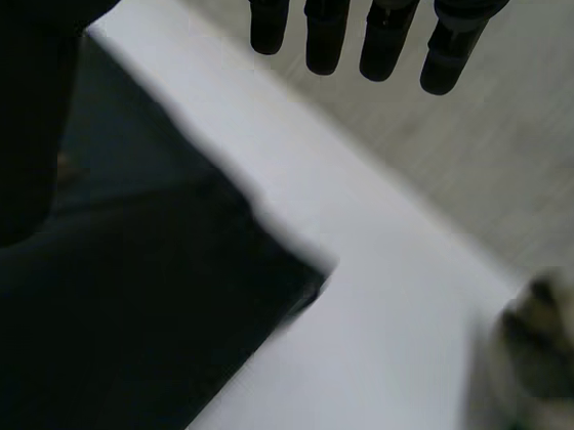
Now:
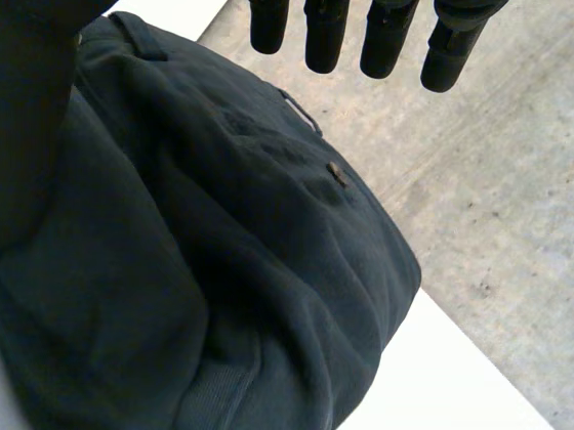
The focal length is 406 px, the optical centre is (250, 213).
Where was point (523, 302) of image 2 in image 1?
[450, 134]
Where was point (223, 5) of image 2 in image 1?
out of view
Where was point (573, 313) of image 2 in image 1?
[499, 136]
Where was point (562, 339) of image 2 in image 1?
[489, 165]
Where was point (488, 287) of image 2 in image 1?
[414, 124]
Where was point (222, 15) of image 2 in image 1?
out of view
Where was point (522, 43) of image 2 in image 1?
out of view
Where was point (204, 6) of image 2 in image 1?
out of view
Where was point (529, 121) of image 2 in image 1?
out of view
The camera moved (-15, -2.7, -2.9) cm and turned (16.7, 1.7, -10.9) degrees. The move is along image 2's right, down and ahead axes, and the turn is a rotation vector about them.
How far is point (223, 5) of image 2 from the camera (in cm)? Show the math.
Same point in image 1: out of view, so can't triangulate
Depth: about 92.6 cm
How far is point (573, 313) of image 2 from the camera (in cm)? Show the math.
Same point in image 1: (499, 136)
Lens distortion: small
With the camera's turn undone = (499, 136) rotated by (-16.7, -1.7, 10.9) degrees = (482, 302)
Parallax in x = 482 - 573 = -91 px
Pixels from centre = 482 - 250 = 232 px
Depth = (focal length * move right - pixels from centre * move ahead) / parallax = (406 * (-15) - 232 * (-2.9)) / (-91) = (-6090 - (-672.8)) / (-91) = -5417.2 / (-91) = 59.5 cm
